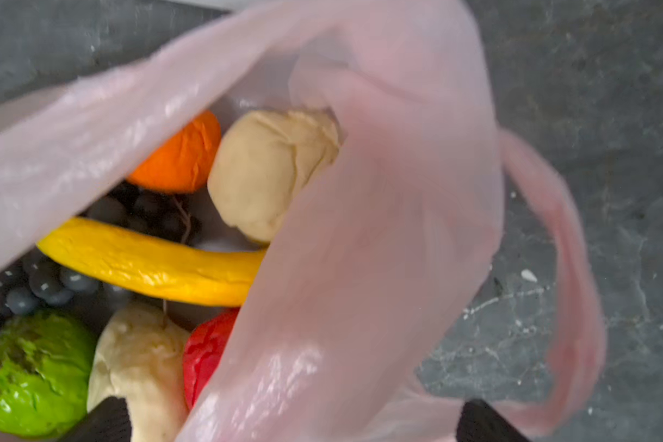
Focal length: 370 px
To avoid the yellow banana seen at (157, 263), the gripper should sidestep right.
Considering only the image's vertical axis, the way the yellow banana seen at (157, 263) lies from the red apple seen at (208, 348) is up.
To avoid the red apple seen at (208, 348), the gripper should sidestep right.
